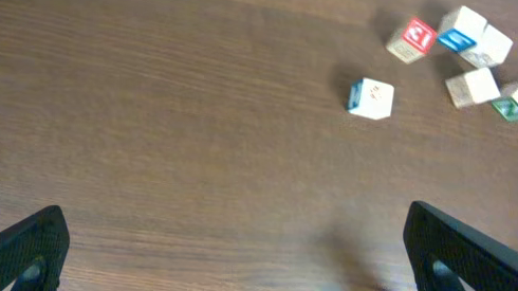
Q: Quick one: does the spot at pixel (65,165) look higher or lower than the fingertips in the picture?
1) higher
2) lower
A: 1
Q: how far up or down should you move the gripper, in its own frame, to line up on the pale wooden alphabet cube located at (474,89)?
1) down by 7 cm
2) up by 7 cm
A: 1
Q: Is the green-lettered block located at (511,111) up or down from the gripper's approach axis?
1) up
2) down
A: 2
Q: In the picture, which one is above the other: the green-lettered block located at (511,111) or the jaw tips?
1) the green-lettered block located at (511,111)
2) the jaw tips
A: 1
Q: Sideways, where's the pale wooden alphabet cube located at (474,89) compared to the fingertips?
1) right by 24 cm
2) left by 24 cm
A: 1
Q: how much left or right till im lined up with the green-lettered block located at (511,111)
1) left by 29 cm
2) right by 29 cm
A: 2
